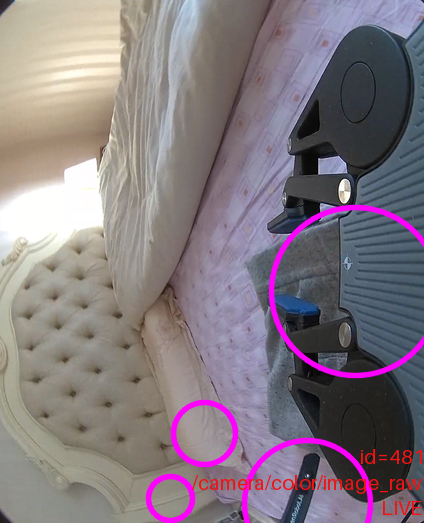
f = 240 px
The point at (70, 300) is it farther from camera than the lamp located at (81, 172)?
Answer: No.
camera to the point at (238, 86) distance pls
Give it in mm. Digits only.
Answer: 282
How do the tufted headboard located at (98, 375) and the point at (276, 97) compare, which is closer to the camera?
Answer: point at (276, 97)
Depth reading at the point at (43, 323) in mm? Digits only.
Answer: 855
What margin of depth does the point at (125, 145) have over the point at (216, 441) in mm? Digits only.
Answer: 197
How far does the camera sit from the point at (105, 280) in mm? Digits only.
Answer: 1064
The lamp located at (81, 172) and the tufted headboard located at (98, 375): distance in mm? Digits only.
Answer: 1206
